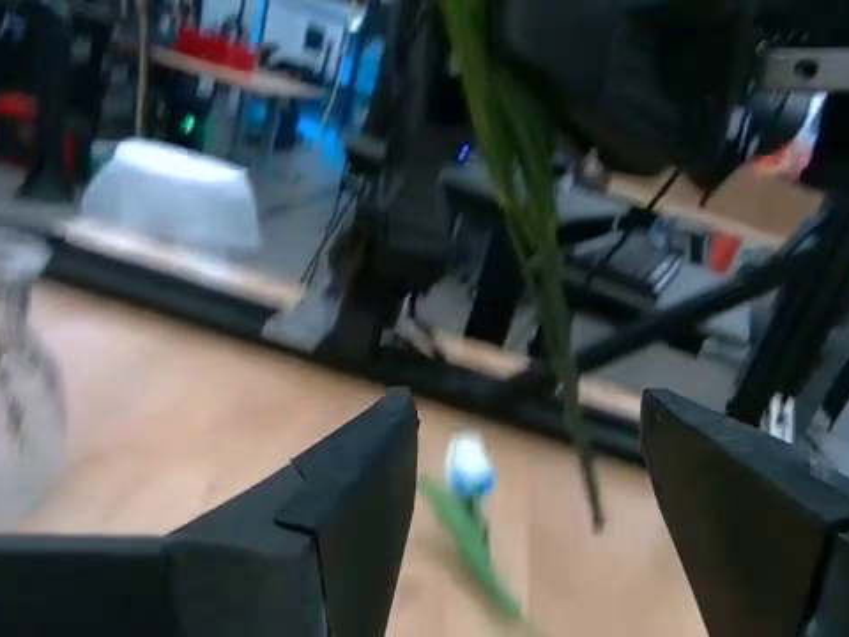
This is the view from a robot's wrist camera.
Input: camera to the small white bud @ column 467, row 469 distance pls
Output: Somewhere near 39.5 centimetres.
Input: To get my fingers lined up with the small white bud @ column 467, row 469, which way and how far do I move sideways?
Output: Approximately 1.6 centimetres left.
